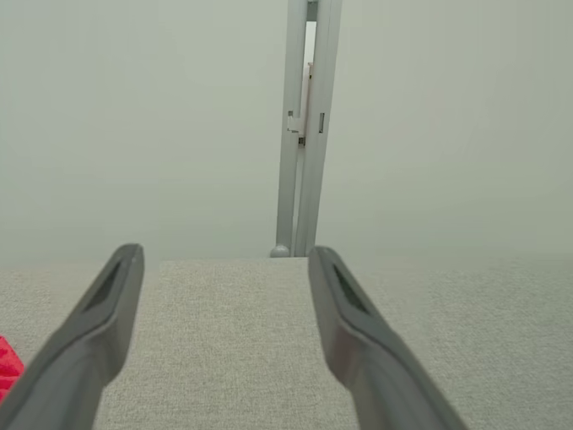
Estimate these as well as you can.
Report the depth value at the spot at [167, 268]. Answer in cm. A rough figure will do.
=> about 47 centimetres
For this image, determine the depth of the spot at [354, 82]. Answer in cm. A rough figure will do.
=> about 75 centimetres
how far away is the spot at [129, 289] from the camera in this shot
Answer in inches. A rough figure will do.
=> about 3 inches
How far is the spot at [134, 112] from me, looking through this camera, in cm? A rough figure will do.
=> about 70 centimetres
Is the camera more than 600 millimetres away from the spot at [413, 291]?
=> no
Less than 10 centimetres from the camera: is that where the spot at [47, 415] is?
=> yes
